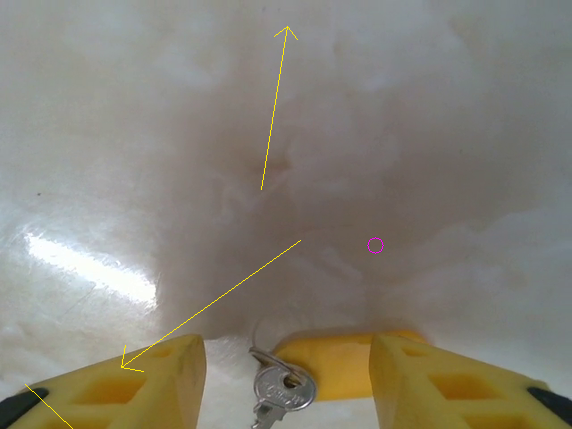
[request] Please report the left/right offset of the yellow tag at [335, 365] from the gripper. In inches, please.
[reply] Right 0.5in.
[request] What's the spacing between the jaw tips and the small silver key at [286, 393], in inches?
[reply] Around 0.8in.
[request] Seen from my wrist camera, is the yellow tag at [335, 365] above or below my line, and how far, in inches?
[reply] Down 0.3in.
